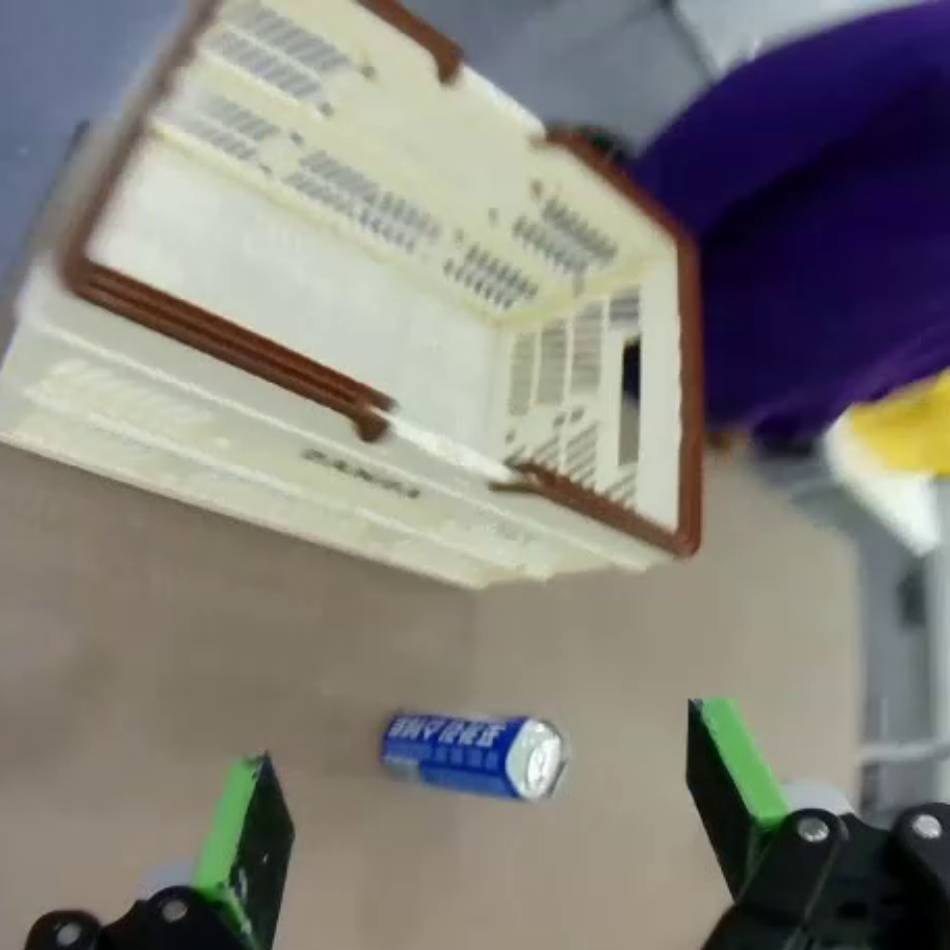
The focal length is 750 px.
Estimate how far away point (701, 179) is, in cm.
61.3
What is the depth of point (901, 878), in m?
0.085
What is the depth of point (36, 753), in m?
0.366
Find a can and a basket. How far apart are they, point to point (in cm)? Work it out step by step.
Can: pixel (472, 757), depth ≈ 43.4 cm
Basket: pixel (238, 356), depth ≈ 26.4 cm
Gap across the image ≈ 21.6 cm
Depth gap = 43.4 - 26.4 = 17.0 cm
Total distance = sqrt(gap across the image^2 + depth gap^2) = sqrt(21.6^2 + 17.0^2) = 27.5 cm
